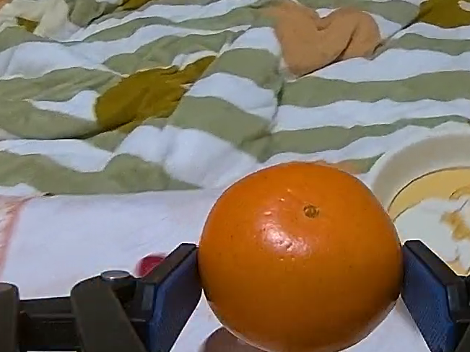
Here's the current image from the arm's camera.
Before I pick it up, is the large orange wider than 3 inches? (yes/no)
No
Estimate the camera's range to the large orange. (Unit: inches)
5.1 inches
